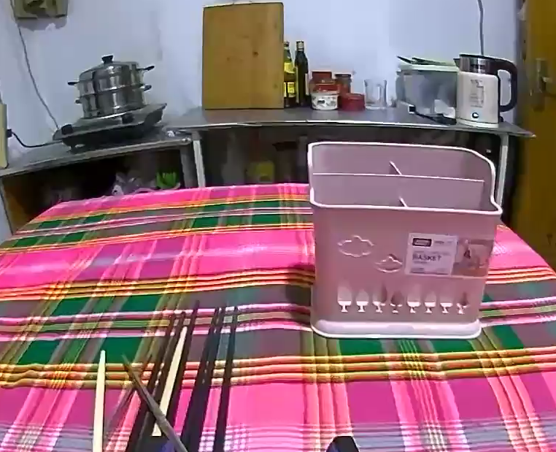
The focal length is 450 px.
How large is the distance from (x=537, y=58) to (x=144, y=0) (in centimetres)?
148.9

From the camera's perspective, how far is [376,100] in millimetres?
1699

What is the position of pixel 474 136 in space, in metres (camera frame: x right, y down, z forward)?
(0.755, -0.383, 1.617)

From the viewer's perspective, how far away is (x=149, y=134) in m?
1.452

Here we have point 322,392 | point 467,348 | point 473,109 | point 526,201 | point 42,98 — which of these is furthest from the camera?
point 42,98

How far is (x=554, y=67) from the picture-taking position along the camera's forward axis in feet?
4.355

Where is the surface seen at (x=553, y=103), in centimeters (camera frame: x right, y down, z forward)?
(98.3, -50.5, 137.4)

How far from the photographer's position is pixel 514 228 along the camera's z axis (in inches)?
61.24

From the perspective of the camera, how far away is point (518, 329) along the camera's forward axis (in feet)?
1.160

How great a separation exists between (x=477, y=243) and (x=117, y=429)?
0.296m

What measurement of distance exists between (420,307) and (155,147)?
3.853ft

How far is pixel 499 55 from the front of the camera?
1680 millimetres

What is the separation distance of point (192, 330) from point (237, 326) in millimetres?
39

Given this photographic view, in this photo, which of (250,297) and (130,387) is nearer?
(130,387)

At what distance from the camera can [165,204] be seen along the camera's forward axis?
0.717m

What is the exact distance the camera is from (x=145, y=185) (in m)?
1.469

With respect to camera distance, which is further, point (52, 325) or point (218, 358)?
point (52, 325)
